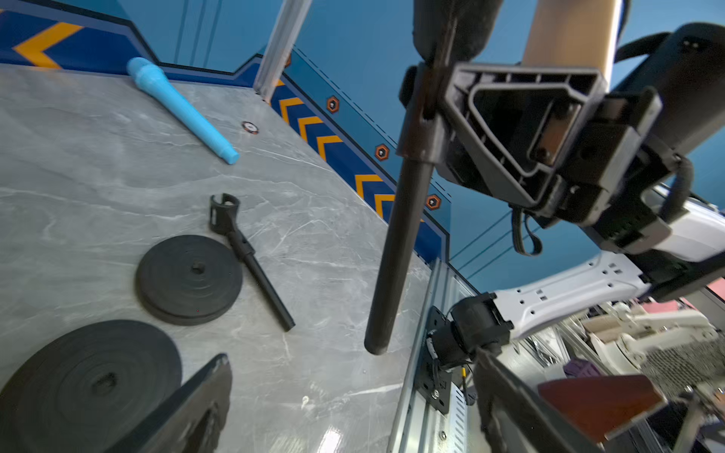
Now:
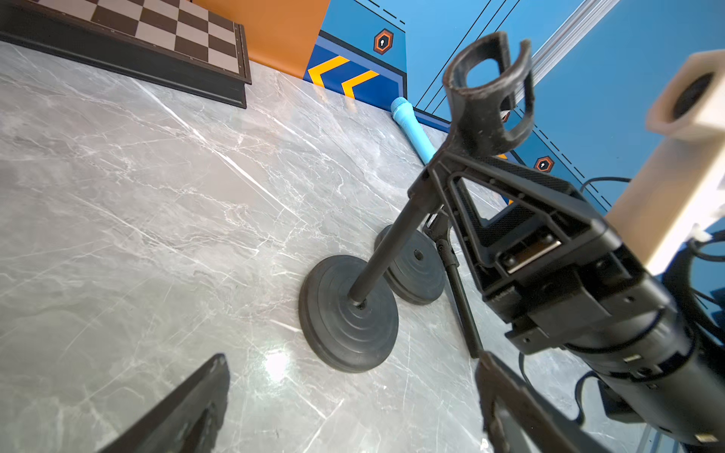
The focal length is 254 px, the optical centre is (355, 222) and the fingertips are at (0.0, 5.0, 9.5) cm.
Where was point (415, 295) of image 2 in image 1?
[202, 316]
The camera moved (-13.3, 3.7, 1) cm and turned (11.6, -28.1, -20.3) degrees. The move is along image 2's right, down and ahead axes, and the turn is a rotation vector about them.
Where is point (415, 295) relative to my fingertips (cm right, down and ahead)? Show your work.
In image 1: (202, 316)
Lens distortion: small
Corrected for the turn = (202, 316) rotated by (-11.6, 28.1, 20.3) degrees = (307, 322)
Disparity in x = 307 - 415 = -108 px
Pixels from centre = 307 - 355 = -48 px
Depth = (focal length * move right - pixels from centre * move ahead) / disparity = (254 * (-13.3) - (-48) * 1) / (-108) = (-3378.2 - (-48)) / (-108) = -3330.2 / (-108) = 30.8 cm
Right of the camera ≈ 7.4 cm
Down from the camera ≈ 8.4 cm
Offset = (right, down, depth) - fingertips = (7.4, 8.4, 30.8) - (0.0, 5.0, 9.5) = (7.4, 3.4, 21.3) cm
Would closing now pinch that exact spot? no
